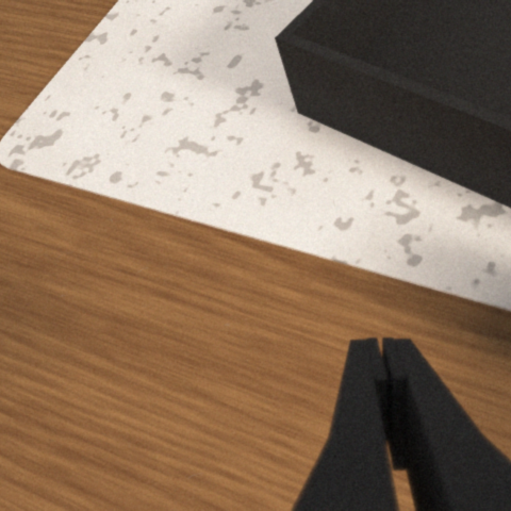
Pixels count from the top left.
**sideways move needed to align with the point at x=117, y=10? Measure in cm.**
12.2 centimeters to the left, approximately.

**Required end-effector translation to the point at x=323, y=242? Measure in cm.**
It needs 1.3 centimeters to the left, 1.1 centimeters up and 12.1 centimeters forward.

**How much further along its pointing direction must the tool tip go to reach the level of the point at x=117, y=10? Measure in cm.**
Around 24.5 centimeters forward.

